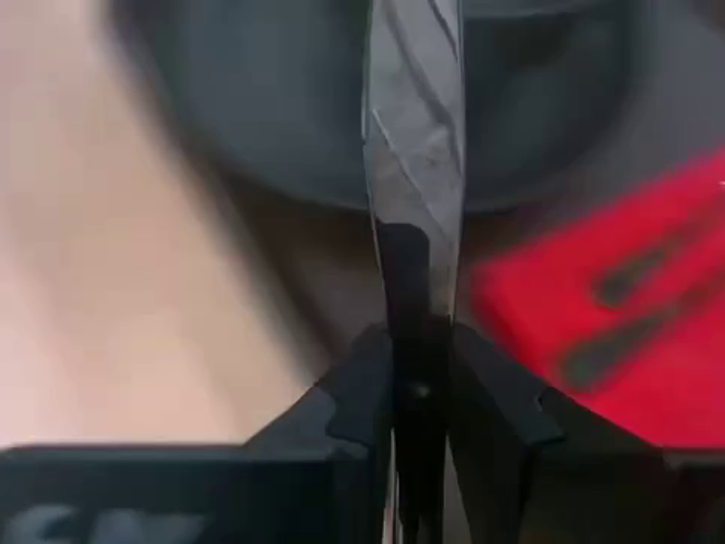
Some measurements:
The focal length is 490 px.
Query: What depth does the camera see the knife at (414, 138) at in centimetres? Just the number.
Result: 9.8
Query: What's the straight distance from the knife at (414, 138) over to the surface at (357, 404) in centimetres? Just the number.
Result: 5.5
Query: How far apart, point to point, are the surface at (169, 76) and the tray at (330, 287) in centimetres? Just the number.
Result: 12.0
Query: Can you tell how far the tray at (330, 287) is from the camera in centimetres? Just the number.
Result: 21.7
